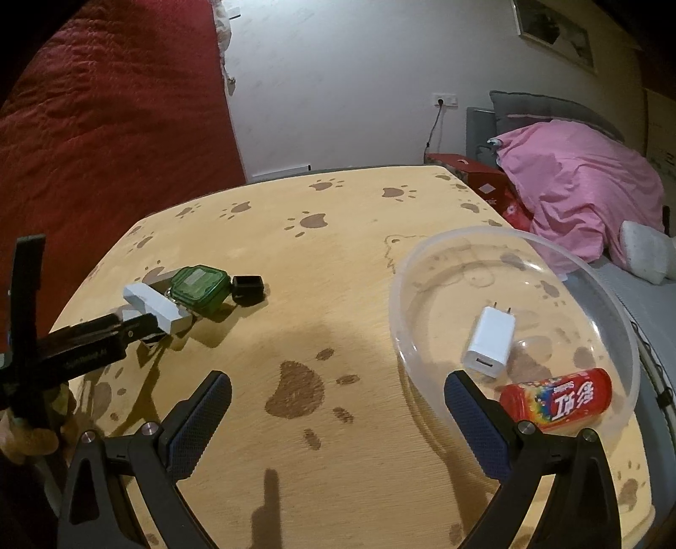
What distance separates the small black box at pixel 247,289 from the camera? -> 22.3 centimeters
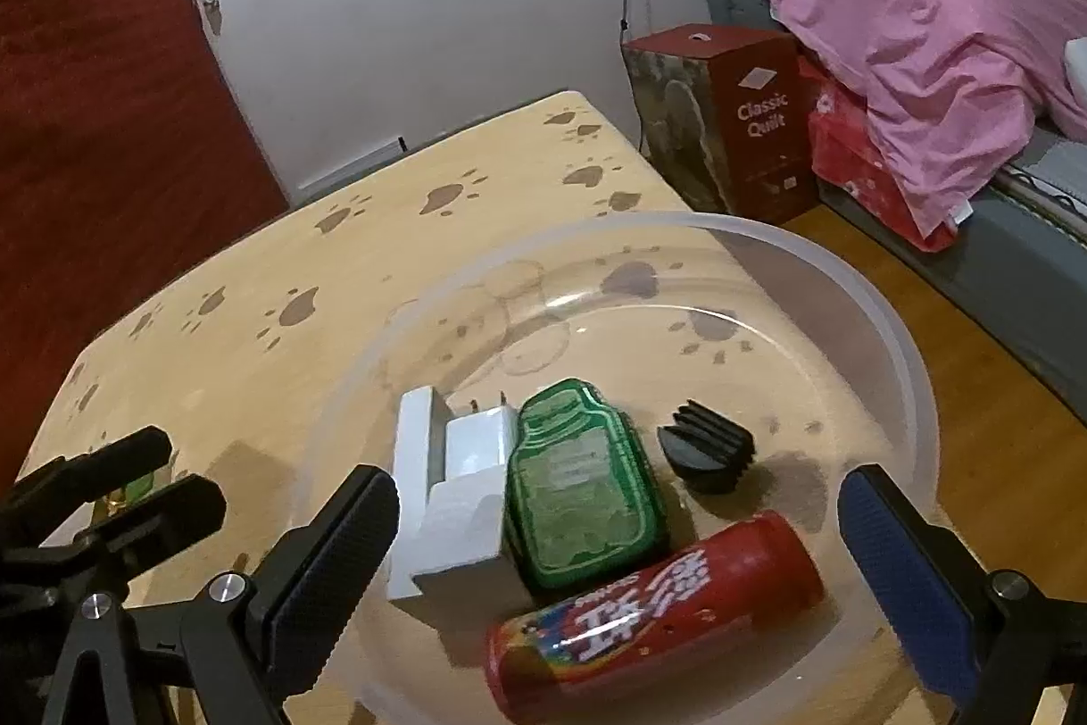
What distance separates the black ribbed cap from the camera? -> 17.1 centimeters
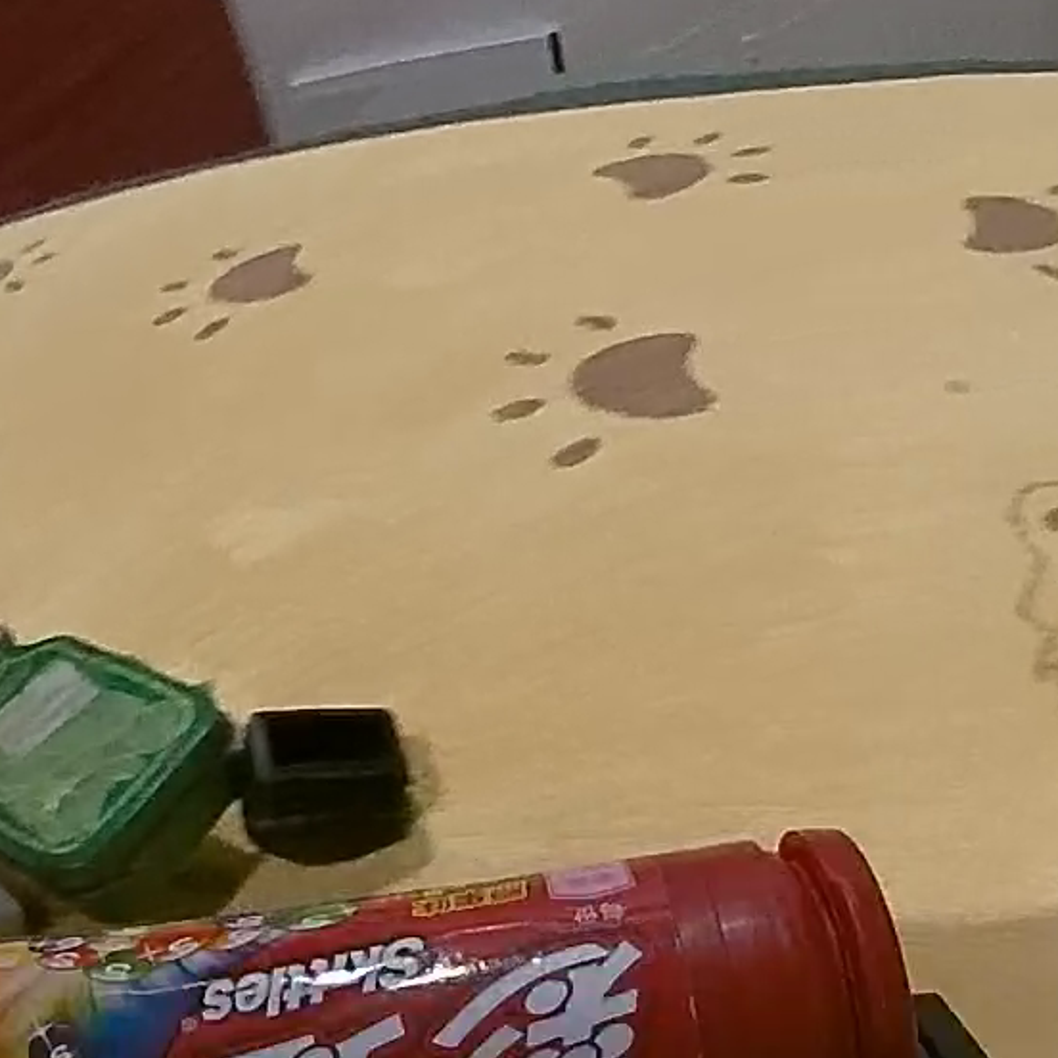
What distance separates the table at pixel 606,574 from the camera? -> 25.2 centimeters
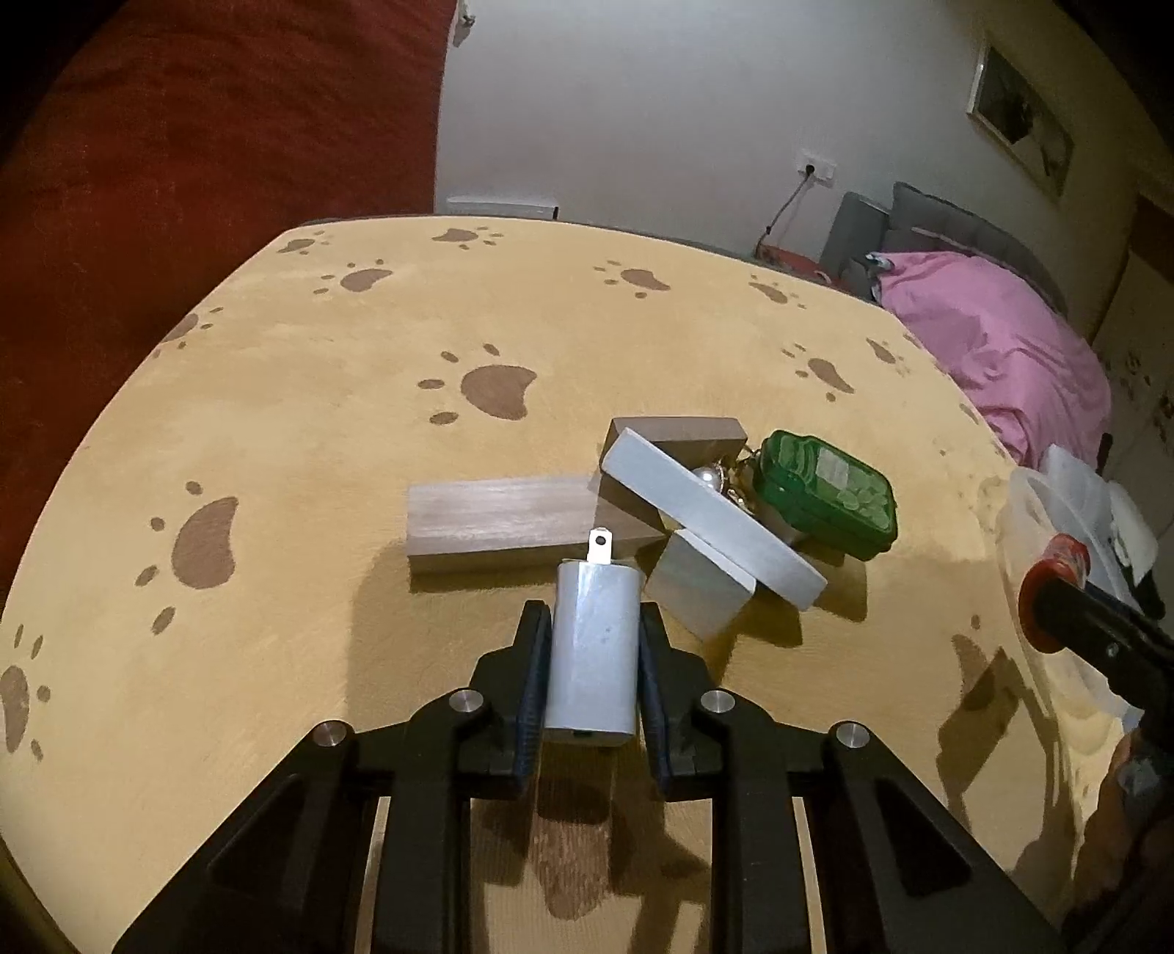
What distance separates the green tin from the camera? -> 15.9 centimeters
